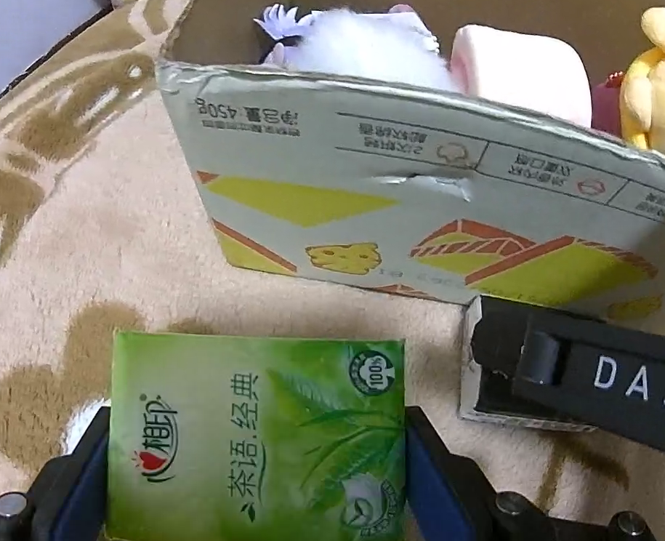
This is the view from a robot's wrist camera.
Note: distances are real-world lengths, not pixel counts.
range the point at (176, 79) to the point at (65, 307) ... 13 cm
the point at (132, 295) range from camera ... 18 cm
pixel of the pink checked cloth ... not in frame
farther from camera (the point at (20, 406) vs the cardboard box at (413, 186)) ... the point at (20, 406)
